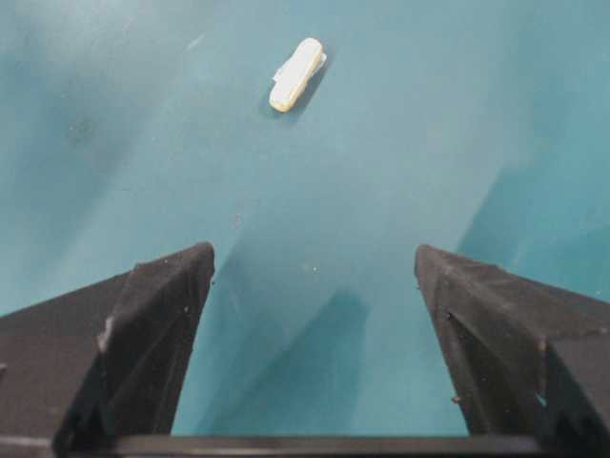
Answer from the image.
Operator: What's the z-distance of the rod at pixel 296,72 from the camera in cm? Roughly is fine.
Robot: approximately 19 cm
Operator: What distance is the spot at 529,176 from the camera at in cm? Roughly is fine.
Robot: approximately 20 cm
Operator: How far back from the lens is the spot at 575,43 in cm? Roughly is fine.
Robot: approximately 22 cm
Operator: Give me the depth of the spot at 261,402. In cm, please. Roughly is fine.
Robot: approximately 17 cm
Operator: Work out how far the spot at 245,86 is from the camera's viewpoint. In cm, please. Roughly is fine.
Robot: approximately 19 cm
